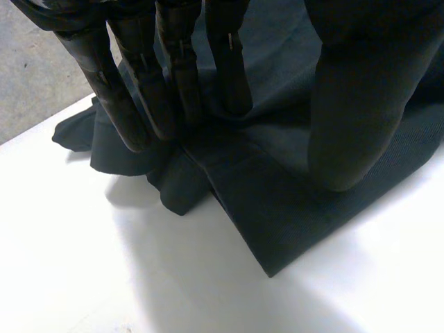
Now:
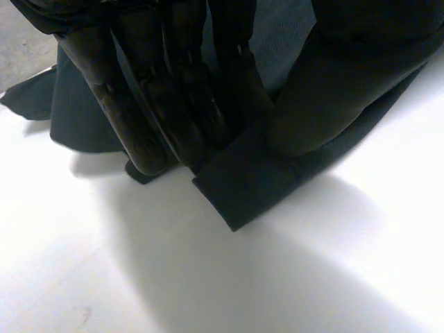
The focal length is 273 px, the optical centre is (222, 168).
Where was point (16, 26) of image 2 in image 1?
[63, 60]
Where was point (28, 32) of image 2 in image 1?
[72, 66]
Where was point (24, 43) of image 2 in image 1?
[68, 75]
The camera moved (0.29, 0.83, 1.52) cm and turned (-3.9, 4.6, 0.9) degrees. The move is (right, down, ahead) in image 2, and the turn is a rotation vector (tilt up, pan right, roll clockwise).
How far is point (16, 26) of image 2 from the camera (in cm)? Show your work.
In image 1: (63, 60)
Lens distortion: small
With the camera's turn undone = (63, 60) rotated by (3.9, -4.6, -0.9) degrees = (25, 34)
Disparity in x = 25 - 16 = 9 px, too small to triangulate
Estimated depth ≈ 48.6 cm
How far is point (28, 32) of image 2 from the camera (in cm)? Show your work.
In image 1: (72, 66)
Lens distortion: small
With the camera's turn undone = (72, 66) rotated by (3.9, -4.6, -0.9) degrees = (35, 41)
Disparity in y = 41 - 32 = 9 px, too small to triangulate
Estimated depth ≈ 50.0 cm
